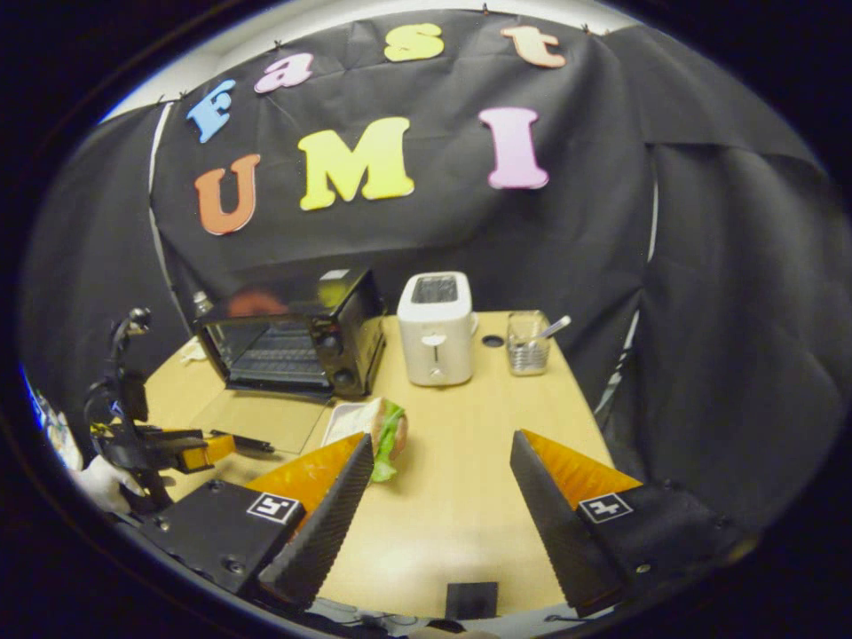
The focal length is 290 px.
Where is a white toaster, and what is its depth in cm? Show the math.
Pixel: (436, 307)
Edges: (401, 333), (475, 324)
Span in the image = √((475 - 401)² + (333 - 324)²) = 75 px
Real span ≈ 12.2 cm
Depth = focal length × real span / span in the image = 290 × 12.2 / 75 = 47.2 cm
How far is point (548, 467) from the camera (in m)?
0.102
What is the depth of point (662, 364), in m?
0.643
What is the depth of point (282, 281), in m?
0.555
